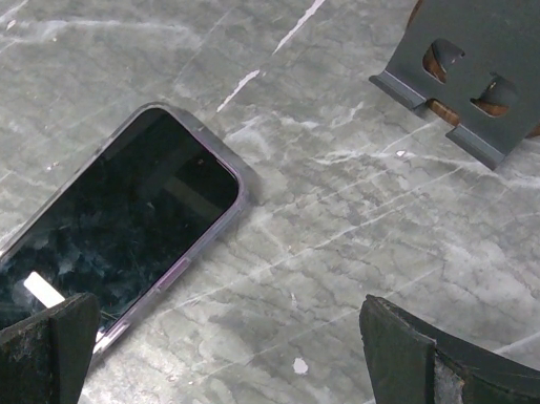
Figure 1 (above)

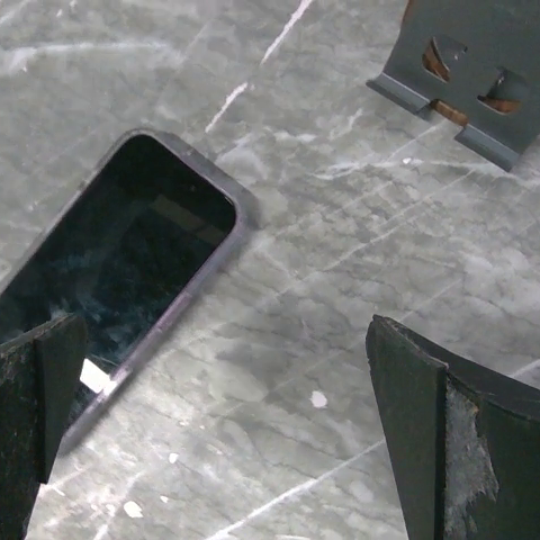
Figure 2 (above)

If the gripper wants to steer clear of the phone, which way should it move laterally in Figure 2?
Right.
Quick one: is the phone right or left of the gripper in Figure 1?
Left.
